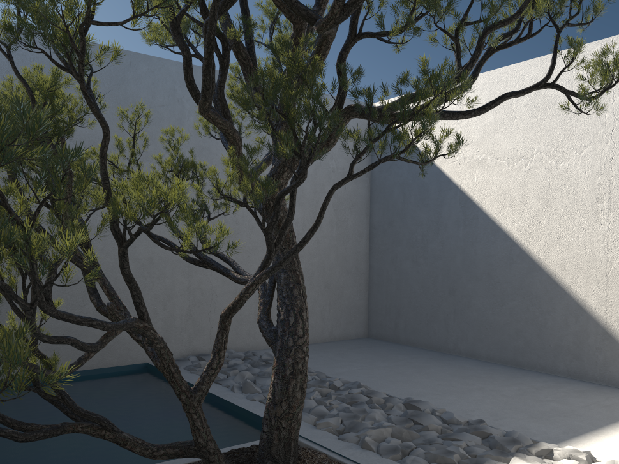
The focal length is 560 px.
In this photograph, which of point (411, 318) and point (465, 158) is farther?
point (411, 318)

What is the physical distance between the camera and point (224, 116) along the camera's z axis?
2203 millimetres

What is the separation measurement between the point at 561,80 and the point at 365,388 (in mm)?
3065

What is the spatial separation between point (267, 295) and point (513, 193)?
3399mm

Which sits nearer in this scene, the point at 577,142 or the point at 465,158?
the point at 577,142

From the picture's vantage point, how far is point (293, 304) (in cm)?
245

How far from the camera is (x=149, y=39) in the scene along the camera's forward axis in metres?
2.66

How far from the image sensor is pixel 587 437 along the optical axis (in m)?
3.17

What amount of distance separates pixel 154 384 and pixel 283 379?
2.48 m

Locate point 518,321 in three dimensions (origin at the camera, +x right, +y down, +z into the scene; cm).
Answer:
(190, 82, 508)

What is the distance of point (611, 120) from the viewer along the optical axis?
4516mm

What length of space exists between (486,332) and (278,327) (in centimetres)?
348

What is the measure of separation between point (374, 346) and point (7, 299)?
458 centimetres

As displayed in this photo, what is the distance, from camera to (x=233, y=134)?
2168mm

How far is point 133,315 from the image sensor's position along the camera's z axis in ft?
16.4

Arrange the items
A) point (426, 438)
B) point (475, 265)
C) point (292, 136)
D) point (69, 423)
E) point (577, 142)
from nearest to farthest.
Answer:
1. point (292, 136)
2. point (69, 423)
3. point (426, 438)
4. point (577, 142)
5. point (475, 265)

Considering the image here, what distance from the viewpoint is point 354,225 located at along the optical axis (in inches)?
259

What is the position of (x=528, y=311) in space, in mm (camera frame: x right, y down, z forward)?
(1956, 714, 5006)

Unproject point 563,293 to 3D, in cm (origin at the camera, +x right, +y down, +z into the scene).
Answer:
(215, 52, 476)

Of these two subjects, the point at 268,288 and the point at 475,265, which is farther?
the point at 475,265

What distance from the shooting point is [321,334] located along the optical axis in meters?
6.26

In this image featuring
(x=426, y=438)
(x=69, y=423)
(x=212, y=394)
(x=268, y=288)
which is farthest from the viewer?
(x=212, y=394)

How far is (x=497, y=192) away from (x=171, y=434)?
3.65 metres
